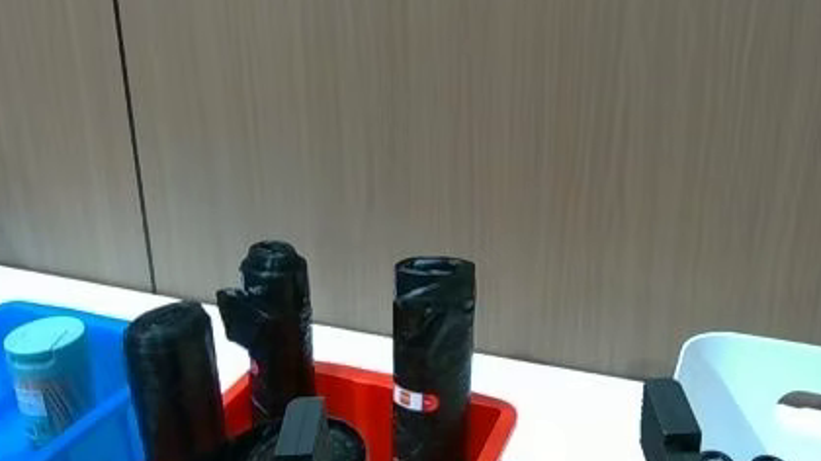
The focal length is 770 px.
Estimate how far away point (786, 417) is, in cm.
45.2
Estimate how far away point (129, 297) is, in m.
0.74
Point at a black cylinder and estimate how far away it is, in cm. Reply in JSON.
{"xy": [434, 301], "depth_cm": 41.4}
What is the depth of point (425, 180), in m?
0.62
